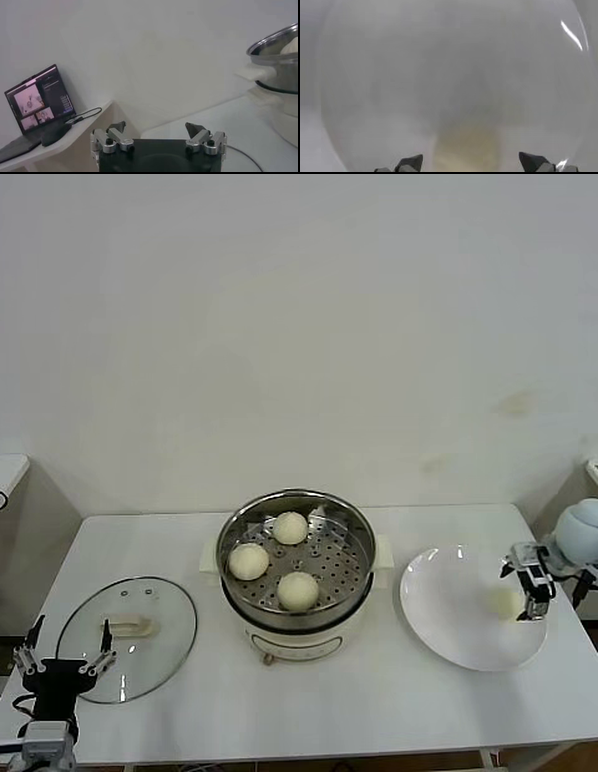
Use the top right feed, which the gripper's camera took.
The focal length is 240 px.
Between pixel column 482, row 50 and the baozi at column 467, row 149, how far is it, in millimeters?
roughly 120 millimeters

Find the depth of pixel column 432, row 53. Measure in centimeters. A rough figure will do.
roughly 27 centimeters

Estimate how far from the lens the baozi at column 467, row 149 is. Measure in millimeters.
roughly 281 millimeters

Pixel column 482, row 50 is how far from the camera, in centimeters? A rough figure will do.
roughly 29 centimeters

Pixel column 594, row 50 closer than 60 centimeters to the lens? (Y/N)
Y

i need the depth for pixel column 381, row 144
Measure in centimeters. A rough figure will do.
roughly 26 centimeters

